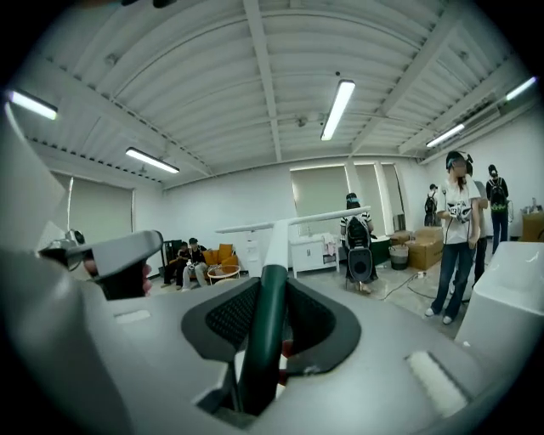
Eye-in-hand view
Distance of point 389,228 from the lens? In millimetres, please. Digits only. 2652
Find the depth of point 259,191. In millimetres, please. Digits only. 3099
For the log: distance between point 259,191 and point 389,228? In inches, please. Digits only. 139.6
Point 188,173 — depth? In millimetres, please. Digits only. 3096
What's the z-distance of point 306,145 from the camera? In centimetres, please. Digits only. 266.0
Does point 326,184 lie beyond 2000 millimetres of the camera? yes
